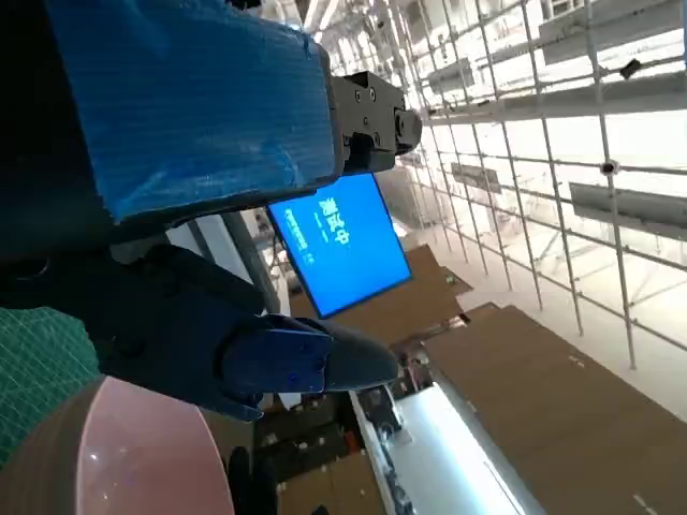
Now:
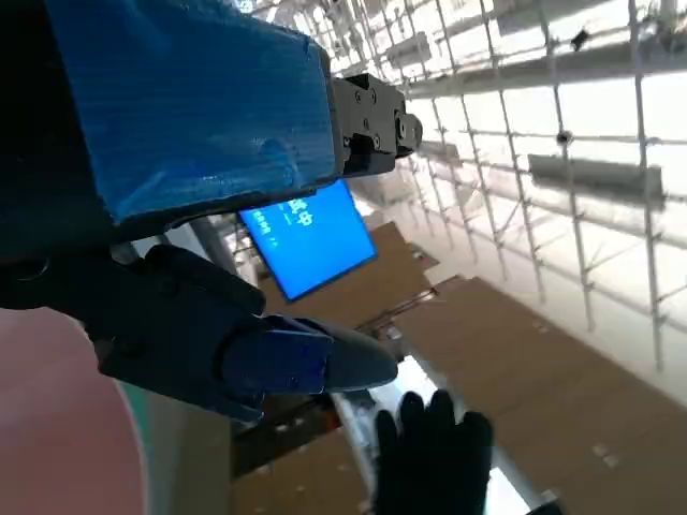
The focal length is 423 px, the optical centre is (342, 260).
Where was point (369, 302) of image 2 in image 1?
[399, 324]
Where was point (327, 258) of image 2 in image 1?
[362, 277]
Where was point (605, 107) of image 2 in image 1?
[655, 138]
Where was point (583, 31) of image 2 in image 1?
[634, 61]
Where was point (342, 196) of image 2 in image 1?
[381, 217]
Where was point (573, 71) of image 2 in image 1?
[621, 100]
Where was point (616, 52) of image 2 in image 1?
[668, 82]
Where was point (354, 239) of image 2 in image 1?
[390, 260]
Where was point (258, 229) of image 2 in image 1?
[295, 244]
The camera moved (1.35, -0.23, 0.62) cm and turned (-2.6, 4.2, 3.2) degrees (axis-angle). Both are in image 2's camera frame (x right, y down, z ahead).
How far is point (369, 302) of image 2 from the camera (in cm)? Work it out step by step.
Match in image 1: (399, 324)
Lens distortion: small
With the camera's turn undone = (399, 324) rotated by (2.6, -4.2, -3.2) degrees = (370, 302)
Shift in x = 370 - 369 = 1 px, too small to triangulate
Estimated depth ≈ 394.5 cm
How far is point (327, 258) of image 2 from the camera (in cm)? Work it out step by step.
Match in image 1: (362, 277)
Lens distortion: small
With the camera's turn undone = (362, 277) rotated by (2.6, -4.2, -3.2) degrees = (331, 258)
Shift in x = 331 - 327 = 4 px, too small to triangulate
Estimated depth ≈ 139.4 cm
